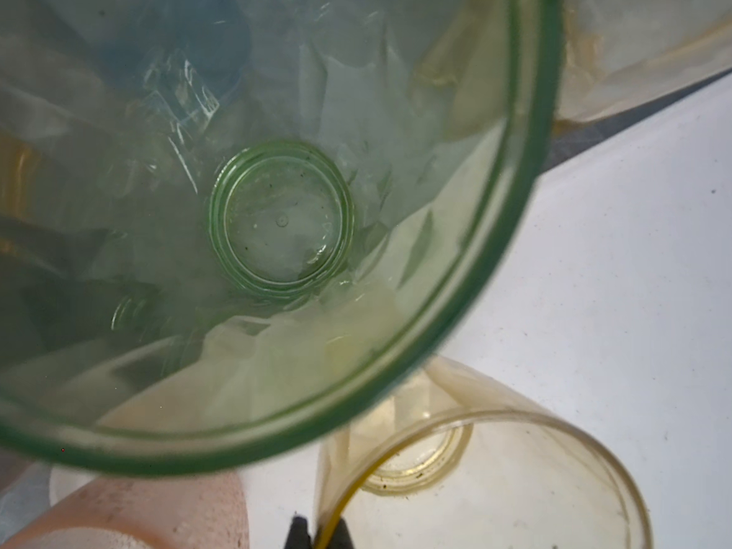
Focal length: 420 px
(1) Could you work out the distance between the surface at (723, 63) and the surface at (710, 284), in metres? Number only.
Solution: 0.084
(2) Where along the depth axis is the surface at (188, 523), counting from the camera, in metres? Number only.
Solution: 0.107
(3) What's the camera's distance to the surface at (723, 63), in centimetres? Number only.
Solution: 19.3
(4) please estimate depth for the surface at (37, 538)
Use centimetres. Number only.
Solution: 9.4
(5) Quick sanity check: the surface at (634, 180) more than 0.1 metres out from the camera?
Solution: yes
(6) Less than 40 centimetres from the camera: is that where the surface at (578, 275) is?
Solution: yes
